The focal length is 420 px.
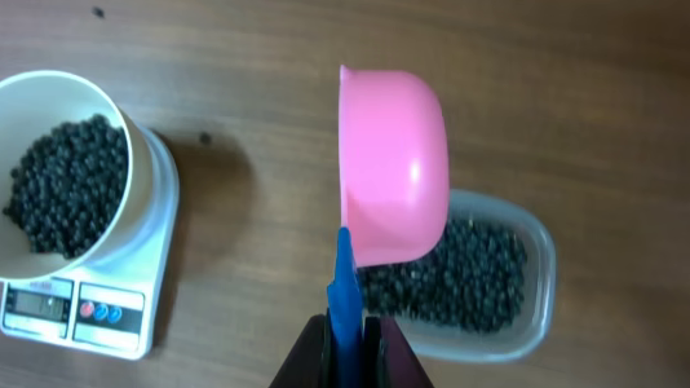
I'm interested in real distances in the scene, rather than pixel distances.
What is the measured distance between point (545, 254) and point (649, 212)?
0.467ft

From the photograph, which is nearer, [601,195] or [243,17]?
[601,195]

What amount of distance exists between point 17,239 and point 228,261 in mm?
180

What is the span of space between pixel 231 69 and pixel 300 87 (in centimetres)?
7.7

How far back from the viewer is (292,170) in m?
0.412

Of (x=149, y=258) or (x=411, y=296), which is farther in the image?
(x=149, y=258)

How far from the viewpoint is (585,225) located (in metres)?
0.374

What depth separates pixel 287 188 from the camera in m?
0.411

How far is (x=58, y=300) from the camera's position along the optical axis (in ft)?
1.315

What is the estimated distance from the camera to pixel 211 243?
412 mm

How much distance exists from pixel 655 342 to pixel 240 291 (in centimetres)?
37.2

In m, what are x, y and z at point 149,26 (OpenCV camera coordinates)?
(-0.212, -0.182, 0.453)

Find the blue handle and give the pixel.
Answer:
[343,283]

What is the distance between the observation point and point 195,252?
0.413 metres

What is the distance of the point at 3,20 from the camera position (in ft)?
1.558

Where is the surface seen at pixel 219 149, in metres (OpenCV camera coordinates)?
(-0.127, -0.045, 0.424)

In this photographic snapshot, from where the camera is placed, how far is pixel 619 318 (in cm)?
36.1

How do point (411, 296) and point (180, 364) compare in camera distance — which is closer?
point (411, 296)
